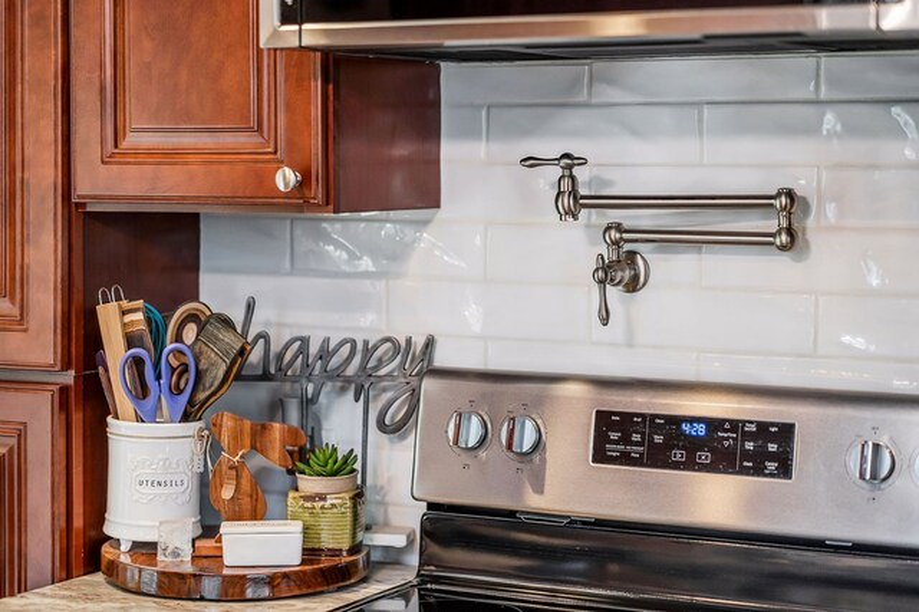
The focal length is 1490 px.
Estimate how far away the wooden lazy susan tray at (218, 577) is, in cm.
182.3
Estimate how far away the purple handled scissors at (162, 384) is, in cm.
190.4
